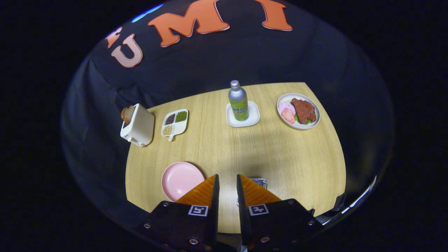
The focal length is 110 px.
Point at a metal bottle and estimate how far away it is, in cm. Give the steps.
Location: (238, 100)
Edge pixels: (229, 102), (247, 98)
Size in pixels = sqrt((247 - 229)^2 + (102 - 98)^2) = 18 px
Physical size ≈ 5.8 cm
Depth = focal length * physical size / size in pixels = 110 * 5.8 / 18 = 35.4 cm
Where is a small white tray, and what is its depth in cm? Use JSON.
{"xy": [252, 117], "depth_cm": 45.6}
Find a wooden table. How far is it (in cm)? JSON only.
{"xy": [245, 150], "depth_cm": 39.5}
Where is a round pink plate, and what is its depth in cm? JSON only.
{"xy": [180, 179], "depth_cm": 37.8}
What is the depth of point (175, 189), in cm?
35.8
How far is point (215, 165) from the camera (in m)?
0.39
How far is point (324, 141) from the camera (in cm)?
32.4
